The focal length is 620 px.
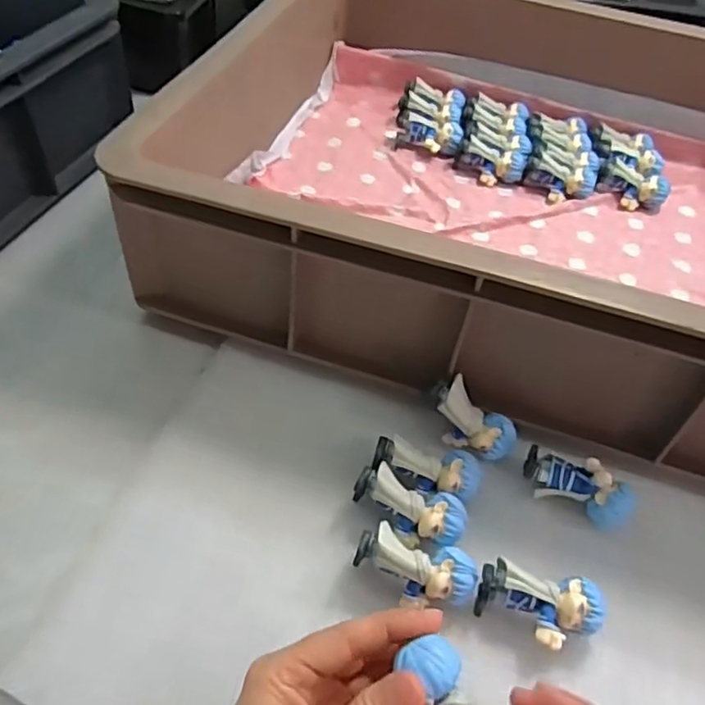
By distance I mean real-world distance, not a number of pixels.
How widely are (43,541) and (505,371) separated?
0.292 m

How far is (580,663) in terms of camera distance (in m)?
0.318

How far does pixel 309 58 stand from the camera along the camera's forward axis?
0.589 meters

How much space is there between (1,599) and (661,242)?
0.546 m

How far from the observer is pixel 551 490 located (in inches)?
14.27

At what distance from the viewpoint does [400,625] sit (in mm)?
265

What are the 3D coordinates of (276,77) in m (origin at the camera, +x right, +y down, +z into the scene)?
(-0.063, -0.230, 0.519)

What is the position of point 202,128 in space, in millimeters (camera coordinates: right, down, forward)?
(-102, -152, 421)

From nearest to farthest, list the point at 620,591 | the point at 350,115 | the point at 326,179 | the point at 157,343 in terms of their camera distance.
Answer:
the point at 620,591 → the point at 157,343 → the point at 326,179 → the point at 350,115

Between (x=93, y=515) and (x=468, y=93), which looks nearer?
(x=93, y=515)

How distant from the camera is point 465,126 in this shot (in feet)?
1.928

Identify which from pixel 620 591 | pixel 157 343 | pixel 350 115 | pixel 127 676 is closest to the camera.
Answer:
pixel 127 676

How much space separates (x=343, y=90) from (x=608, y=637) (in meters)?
0.555

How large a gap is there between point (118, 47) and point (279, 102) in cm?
13.5

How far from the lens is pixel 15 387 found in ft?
1.321

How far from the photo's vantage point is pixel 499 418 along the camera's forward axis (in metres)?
0.378

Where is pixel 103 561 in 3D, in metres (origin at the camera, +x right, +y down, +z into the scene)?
(-0.134, 0.112, 0.333)

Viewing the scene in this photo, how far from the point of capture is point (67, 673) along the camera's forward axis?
29.4 cm

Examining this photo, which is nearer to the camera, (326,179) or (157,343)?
(157,343)

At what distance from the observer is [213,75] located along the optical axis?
41.3cm

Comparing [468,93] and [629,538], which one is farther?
[468,93]

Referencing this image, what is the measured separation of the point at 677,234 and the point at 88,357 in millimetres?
491

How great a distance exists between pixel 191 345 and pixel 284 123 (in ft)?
0.836
